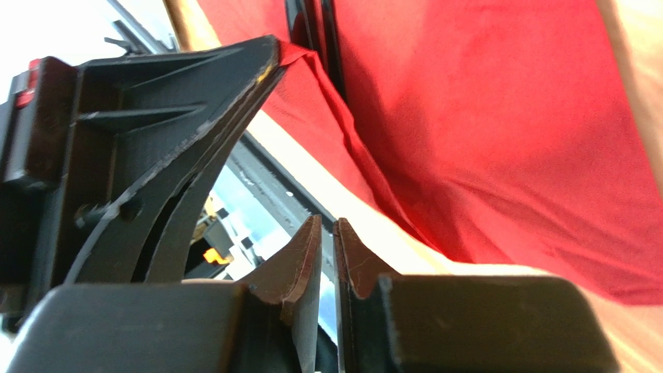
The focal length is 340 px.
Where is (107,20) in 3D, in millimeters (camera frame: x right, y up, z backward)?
(-356, 267, -536)

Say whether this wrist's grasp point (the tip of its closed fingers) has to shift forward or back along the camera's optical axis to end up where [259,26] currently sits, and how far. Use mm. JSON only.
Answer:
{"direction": "forward", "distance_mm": 26}

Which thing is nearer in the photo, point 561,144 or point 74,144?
point 561,144

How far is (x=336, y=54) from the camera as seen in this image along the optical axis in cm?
13.7

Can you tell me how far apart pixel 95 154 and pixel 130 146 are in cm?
1.3

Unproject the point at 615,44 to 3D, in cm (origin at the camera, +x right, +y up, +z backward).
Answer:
(6.0, 2.9, -6.9)

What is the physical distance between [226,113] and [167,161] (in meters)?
0.028

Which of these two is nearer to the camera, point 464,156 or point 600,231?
point 600,231

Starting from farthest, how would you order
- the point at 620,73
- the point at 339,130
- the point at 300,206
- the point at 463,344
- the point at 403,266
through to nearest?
the point at 300,206 → the point at 403,266 → the point at 339,130 → the point at 620,73 → the point at 463,344

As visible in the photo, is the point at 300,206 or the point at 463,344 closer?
the point at 463,344

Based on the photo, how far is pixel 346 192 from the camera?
223mm

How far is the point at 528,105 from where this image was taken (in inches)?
3.51

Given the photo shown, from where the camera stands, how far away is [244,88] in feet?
0.408

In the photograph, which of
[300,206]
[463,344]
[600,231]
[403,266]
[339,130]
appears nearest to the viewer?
[463,344]

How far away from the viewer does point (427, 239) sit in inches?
6.09

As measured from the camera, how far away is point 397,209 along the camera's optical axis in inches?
6.17

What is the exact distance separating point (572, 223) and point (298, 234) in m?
0.087

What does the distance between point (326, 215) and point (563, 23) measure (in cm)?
23.6

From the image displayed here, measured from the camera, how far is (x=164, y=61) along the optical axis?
0.437 ft

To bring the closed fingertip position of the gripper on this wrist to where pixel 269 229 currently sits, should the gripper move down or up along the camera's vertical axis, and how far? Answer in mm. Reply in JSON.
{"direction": "down", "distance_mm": 52}

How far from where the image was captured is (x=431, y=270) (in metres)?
0.194

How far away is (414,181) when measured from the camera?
14.6cm

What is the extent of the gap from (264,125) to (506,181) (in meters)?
0.198

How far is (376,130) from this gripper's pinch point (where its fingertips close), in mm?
47

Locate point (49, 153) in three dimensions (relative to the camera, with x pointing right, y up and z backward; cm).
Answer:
(-10.1, 1.2, -12.0)

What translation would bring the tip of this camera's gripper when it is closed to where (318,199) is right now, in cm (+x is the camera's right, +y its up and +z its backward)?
(-0.7, 0.6, -12.6)

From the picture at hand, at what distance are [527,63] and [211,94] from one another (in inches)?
4.16
